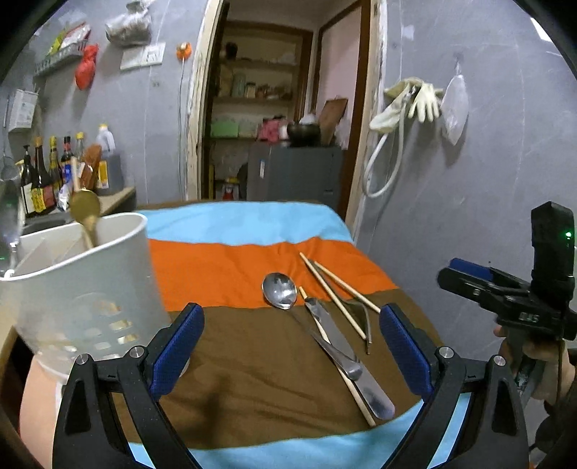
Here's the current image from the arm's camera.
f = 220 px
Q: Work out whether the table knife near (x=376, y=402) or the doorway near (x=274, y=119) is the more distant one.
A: doorway
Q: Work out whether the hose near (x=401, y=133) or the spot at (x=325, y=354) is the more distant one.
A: hose near (x=401, y=133)
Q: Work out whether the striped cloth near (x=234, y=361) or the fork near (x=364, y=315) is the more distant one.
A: fork
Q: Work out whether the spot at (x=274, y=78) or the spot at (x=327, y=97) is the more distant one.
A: spot at (x=274, y=78)
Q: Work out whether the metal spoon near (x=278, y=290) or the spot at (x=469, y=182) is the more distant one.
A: spot at (x=469, y=182)
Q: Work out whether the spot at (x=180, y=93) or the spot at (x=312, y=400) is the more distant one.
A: spot at (x=180, y=93)
